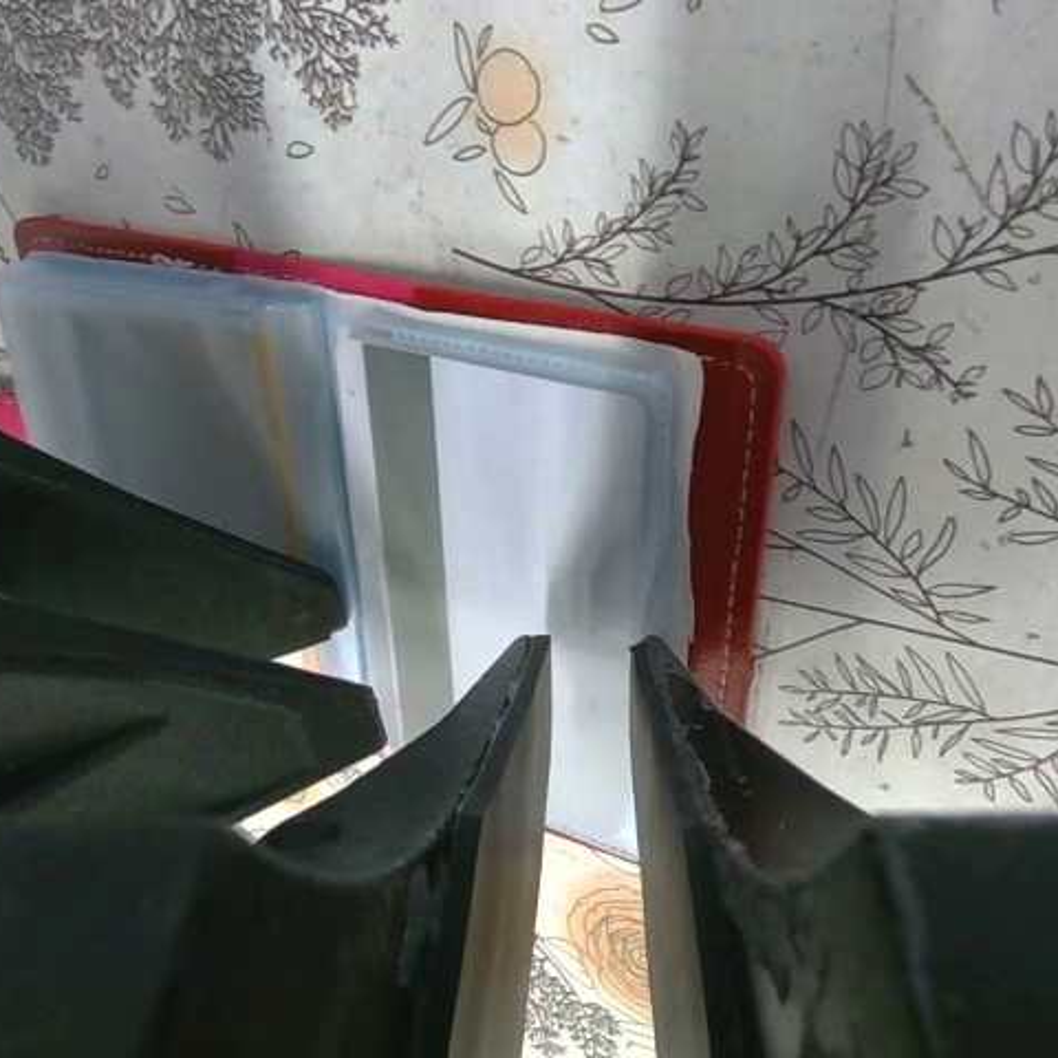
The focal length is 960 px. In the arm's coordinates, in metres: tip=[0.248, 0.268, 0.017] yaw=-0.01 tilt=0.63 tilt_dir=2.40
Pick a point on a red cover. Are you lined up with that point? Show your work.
Red cover: at (743, 369)
Going straight down, the gripper lands at: (604, 640)
Gap right in the image ≈ 0.019 m
Gap up in the image ≈ 0.045 m
Image right, in the arm's axes = (cos(yaw), sin(yaw)) = (cos(-0.01), sin(-0.01)) = (1.000, -0.010)
Image up, in the arm's axes = (-sin(yaw), cos(yaw)) = (0.010, 1.000)
Move = gap right · image right + gap up · image up = 0.019 · (1.000, -0.010) + 0.045 · (0.010, 1.000) = (0.019, 0.045) m
New position = tip + move = (0.248, 0.268) + (0.019, 0.045) = (0.267, 0.313) m
Distance to move = √(0.019² + 0.045²) = 0.049 m
Lined up (within 0.02 m)? 0.049 ≥ 0.02, so no
